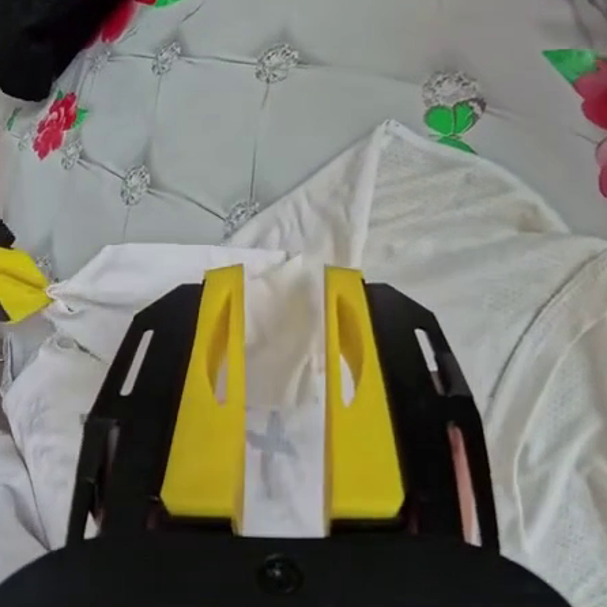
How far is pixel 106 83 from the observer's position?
316 mm

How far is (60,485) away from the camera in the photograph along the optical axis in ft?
0.885

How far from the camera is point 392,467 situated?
0.067 metres

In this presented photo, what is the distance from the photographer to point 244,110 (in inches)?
9.76

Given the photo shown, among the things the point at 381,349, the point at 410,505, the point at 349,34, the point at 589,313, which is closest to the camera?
the point at 410,505

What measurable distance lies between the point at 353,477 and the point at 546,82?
23.3 cm

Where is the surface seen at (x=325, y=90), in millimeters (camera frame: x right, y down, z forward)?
(17, -138, 227)

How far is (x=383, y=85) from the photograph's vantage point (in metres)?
0.213

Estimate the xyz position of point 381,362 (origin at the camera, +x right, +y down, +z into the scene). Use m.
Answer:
(0.018, 0.013, 0.086)

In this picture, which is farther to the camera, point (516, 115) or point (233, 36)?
point (233, 36)

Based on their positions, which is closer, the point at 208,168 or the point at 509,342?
the point at 509,342

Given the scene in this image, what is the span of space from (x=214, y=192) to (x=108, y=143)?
0.145 metres

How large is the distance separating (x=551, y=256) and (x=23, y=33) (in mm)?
488

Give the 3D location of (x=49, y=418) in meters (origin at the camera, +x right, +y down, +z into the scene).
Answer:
(-0.217, 0.104, 0.278)

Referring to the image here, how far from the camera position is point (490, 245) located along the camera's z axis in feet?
0.590

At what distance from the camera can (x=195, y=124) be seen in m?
0.263

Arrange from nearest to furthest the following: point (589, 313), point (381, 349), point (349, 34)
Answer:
point (381, 349)
point (589, 313)
point (349, 34)

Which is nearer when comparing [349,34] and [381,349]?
[381,349]

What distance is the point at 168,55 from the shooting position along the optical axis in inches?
11.14

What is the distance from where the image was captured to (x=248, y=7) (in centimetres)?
25.7

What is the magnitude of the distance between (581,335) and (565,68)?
0.152 m

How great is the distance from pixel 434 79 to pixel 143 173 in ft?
0.742
